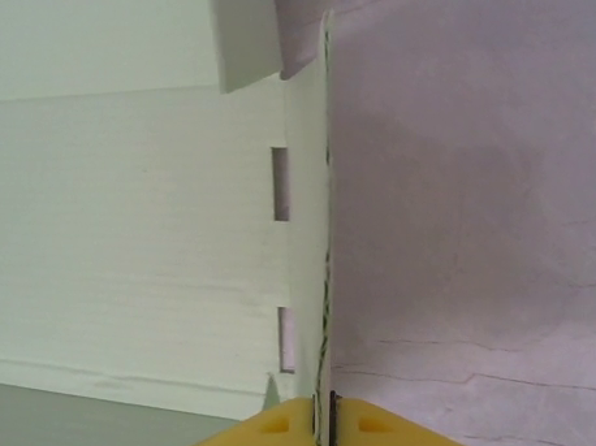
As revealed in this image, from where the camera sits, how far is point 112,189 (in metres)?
0.16

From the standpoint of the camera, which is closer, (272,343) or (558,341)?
(558,341)

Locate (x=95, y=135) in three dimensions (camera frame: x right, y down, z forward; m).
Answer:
(-0.064, -0.027, 0.164)

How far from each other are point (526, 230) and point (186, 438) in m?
0.11

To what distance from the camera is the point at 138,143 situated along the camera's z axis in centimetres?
15.9

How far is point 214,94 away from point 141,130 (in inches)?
1.06

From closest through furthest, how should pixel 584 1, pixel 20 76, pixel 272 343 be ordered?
pixel 584 1, pixel 272 343, pixel 20 76

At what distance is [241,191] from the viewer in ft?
0.49

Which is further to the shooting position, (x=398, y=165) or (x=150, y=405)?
(x=150, y=405)

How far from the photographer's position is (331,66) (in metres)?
0.14

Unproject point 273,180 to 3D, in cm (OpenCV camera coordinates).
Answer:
(-0.7, -1.2, 14.6)

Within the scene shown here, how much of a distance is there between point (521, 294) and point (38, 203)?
15.3 centimetres

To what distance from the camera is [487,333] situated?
13.0 cm

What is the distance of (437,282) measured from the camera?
0.439 ft

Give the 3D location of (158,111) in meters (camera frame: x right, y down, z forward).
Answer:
(-0.042, -0.033, 0.155)

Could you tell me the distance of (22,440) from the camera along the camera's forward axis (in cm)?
16.1

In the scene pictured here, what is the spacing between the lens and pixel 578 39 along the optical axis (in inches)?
4.72

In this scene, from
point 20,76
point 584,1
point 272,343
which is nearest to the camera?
point 584,1

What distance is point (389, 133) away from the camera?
136mm

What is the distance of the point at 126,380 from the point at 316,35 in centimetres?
12.3

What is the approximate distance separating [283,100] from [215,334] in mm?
72

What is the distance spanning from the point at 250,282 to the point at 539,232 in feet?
0.26

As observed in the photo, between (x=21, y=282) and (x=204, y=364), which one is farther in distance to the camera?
(x=21, y=282)
